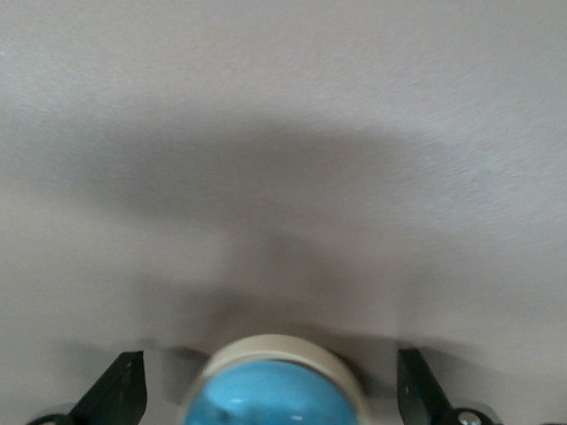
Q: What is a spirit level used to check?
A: It is used to check whether a surface is perfectly horizontal or vertical.
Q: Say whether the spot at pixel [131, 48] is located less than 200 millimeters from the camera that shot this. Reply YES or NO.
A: YES
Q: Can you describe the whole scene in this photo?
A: A plain, pale greyish surface fills most of the view, with soft shadows across its middle. At the bottom edge, a shiny blue rounded object with a cream rim sits between two black gripper fingers. The object is only partly in view.
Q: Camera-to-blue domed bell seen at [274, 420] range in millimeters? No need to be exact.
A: Around 122 millimeters
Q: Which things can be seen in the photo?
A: Blue rounded object with cream rim, two black gripper fingers, pale surface
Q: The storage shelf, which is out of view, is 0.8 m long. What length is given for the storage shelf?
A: 0.8 m
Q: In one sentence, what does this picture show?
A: It shows a gripper's black fingers on either side of a glossy blue, cream-rimmed object, in front of a plain pale surface with blurry shadows.
